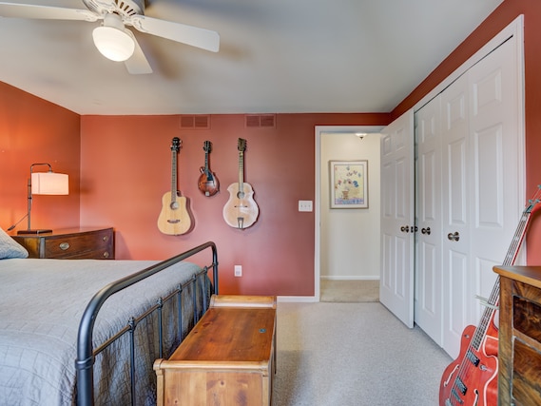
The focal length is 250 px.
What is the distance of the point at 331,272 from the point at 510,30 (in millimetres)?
3227

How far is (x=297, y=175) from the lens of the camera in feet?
9.68

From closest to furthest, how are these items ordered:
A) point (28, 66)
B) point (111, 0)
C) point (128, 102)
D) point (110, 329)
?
1. point (110, 329)
2. point (111, 0)
3. point (28, 66)
4. point (128, 102)

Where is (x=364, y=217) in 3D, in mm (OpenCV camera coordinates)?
(1437, 214, 3758)

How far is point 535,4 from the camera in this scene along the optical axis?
1099mm

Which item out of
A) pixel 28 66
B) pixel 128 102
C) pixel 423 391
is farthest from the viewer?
pixel 128 102

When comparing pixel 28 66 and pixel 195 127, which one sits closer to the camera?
pixel 28 66

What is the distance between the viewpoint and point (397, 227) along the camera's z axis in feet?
7.99

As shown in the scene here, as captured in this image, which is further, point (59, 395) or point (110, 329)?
point (110, 329)

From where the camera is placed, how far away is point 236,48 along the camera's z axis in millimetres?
1744

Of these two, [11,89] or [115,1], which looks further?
[11,89]

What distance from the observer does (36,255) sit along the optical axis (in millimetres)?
2119

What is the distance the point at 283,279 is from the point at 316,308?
1.58 ft

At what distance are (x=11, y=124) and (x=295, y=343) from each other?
10.4ft

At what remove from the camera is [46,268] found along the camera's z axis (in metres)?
1.52

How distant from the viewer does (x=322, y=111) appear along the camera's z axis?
2.89m

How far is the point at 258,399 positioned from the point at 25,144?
3046 millimetres

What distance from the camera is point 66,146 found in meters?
2.93

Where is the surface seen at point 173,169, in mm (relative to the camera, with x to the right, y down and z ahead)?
(-1100, -382, 2939)

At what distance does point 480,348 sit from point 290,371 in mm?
1102

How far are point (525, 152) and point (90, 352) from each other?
6.15ft

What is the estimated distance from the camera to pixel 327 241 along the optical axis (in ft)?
12.5

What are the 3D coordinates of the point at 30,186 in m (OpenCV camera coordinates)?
(-2.19, -0.15, 2.42)
